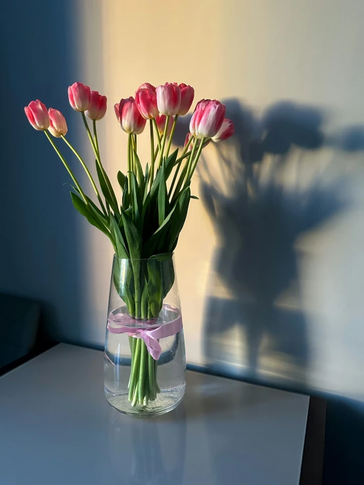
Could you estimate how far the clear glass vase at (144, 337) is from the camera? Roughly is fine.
83 centimeters

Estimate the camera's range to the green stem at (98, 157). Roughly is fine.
86 centimeters

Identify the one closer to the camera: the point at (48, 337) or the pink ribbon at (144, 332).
The pink ribbon at (144, 332)

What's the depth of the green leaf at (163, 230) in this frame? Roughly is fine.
82 centimeters

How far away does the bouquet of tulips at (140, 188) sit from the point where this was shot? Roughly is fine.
85 centimeters

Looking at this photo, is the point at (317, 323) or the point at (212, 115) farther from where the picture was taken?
The point at (317, 323)

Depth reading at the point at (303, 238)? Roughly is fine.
91 centimeters

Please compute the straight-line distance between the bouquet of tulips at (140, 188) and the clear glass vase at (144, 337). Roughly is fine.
21 centimeters

